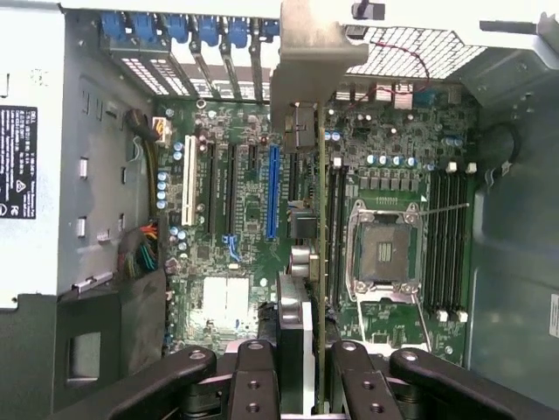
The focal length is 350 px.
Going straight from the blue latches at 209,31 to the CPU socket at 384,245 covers 248 mm.
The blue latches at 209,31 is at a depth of 220 mm.
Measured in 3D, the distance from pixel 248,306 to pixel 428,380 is 266 mm.
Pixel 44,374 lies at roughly 196 mm from the camera.
